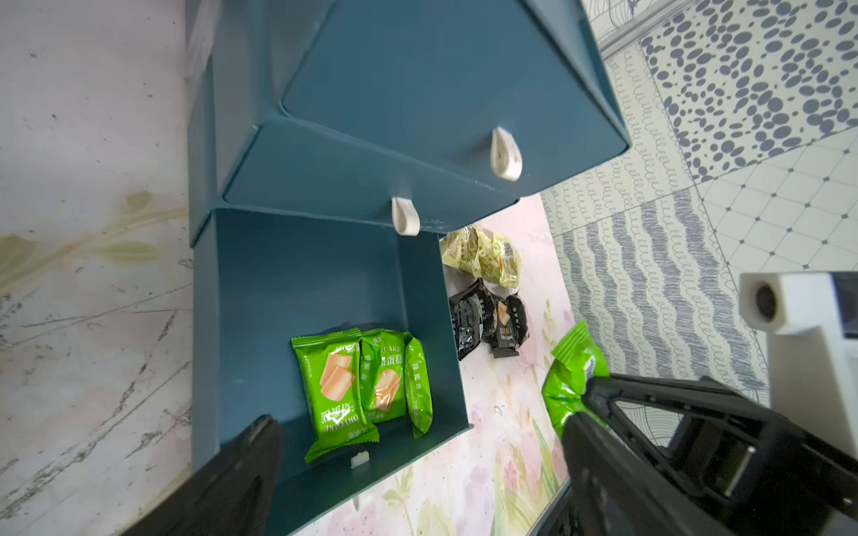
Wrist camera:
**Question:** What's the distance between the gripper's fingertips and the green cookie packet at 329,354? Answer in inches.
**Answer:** 6.2

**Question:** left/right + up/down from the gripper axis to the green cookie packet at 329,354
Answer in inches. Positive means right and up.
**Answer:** (-2.9, -3.1)

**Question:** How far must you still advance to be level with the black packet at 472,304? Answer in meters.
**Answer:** 0.226

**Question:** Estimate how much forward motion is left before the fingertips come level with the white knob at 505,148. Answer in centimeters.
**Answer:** 8.1

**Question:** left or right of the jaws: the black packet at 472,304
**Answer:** right

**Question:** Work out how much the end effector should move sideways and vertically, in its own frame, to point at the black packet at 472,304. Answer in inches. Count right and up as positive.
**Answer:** (2.2, -4.3)

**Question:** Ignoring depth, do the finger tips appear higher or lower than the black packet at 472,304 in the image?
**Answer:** Lower.

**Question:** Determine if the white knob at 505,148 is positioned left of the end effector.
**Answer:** No.

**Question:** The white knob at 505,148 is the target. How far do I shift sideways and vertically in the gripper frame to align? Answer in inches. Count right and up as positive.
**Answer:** (1.5, 2.7)

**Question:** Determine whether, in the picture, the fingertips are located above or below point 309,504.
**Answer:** Above.

